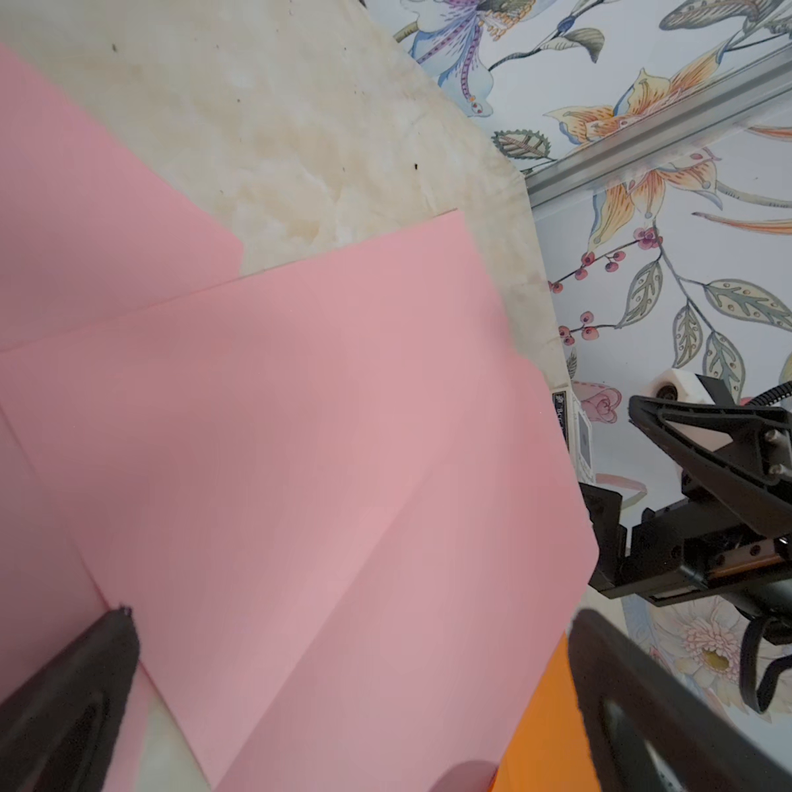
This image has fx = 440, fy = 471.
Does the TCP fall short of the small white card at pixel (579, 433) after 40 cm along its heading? No.
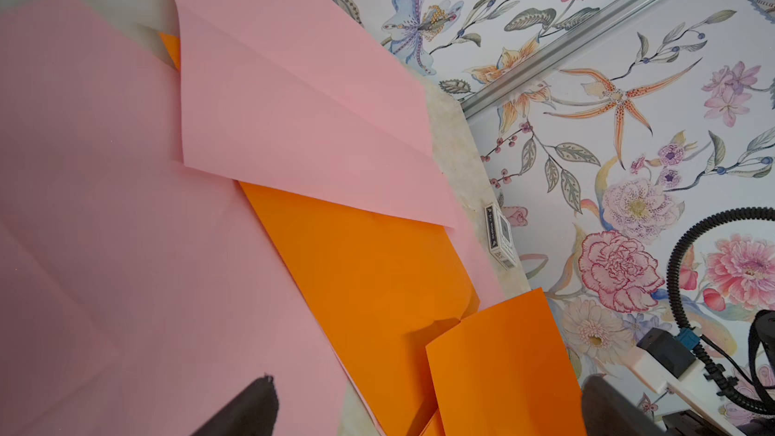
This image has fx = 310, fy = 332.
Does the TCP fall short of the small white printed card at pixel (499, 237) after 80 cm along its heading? No.
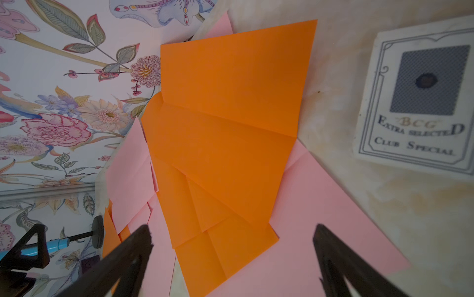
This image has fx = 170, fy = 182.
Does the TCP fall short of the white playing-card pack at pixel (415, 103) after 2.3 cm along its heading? Yes.
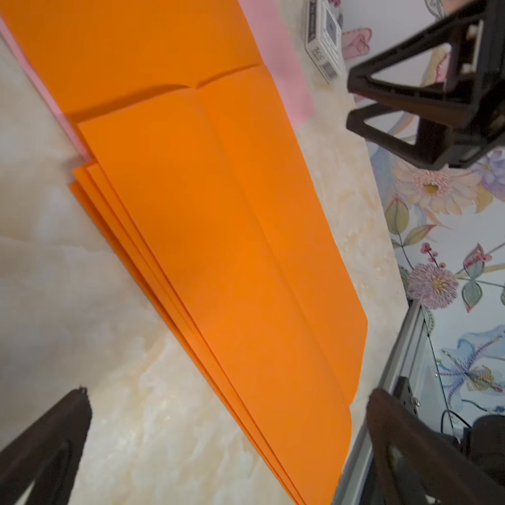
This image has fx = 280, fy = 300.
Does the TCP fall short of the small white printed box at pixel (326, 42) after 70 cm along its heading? No.
